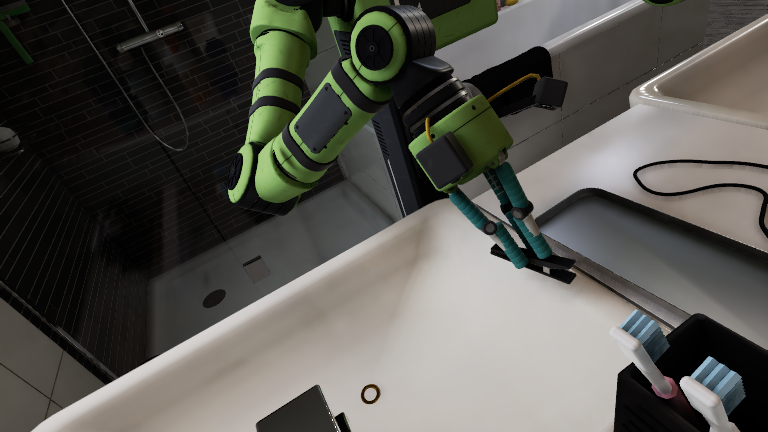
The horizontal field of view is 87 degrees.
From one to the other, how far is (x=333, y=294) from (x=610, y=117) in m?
1.893

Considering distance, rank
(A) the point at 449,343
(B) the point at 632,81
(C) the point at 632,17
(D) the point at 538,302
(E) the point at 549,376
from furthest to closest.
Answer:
(B) the point at 632,81
(C) the point at 632,17
(A) the point at 449,343
(D) the point at 538,302
(E) the point at 549,376

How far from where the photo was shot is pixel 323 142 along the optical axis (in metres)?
0.433

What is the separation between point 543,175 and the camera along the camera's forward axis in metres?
0.567

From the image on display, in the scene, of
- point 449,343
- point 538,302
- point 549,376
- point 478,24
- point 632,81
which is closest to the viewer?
point 549,376

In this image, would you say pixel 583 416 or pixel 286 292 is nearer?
pixel 583 416

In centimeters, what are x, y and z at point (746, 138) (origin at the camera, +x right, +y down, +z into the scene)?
(45.2, -9.7, 50.9)

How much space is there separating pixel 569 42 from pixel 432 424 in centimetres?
164.9

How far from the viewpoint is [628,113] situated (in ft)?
2.074

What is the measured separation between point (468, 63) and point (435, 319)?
2037mm

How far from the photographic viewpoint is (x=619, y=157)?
1.808 feet

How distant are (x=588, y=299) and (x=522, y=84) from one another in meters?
1.364

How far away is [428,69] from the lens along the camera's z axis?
0.346 metres

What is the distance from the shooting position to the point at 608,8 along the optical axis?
220.8 cm

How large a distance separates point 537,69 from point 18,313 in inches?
72.16

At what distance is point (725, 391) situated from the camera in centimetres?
13.7

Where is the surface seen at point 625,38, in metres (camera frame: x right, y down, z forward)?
(1.043, -0.766, 1.762)

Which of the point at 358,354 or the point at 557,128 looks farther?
the point at 557,128

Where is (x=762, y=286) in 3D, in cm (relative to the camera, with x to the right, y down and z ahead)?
(32.5, 6.0, 35.0)

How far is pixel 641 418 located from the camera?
0.718 ft

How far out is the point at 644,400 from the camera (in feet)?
0.686

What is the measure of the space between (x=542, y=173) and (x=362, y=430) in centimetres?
40.5
